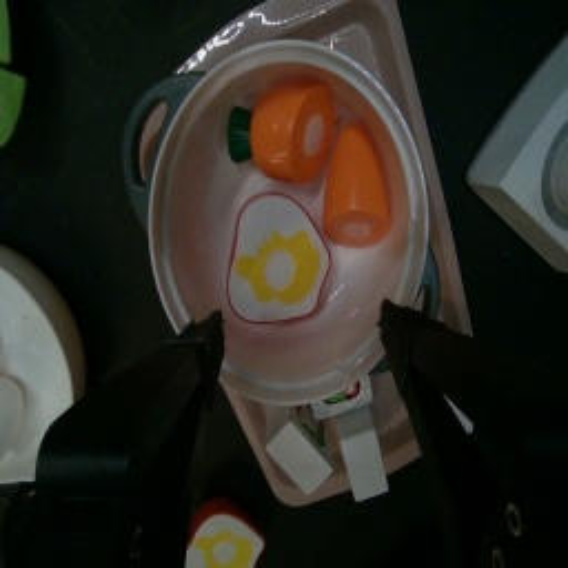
Question: Find the depth of the spot at pixel (544, 331). Report lengths in millimetres. Return JSON.
Answer: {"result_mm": 228}

Question: How far is the spot at pixel (67, 336) to the spot at pixel (482, 96), in millimetres? Return JSON.
Answer: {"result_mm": 258}

Question: What's the depth of the spot at pixel (118, 482) in this frame, in millimetres? Return JSON.
Answer: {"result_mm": 69}

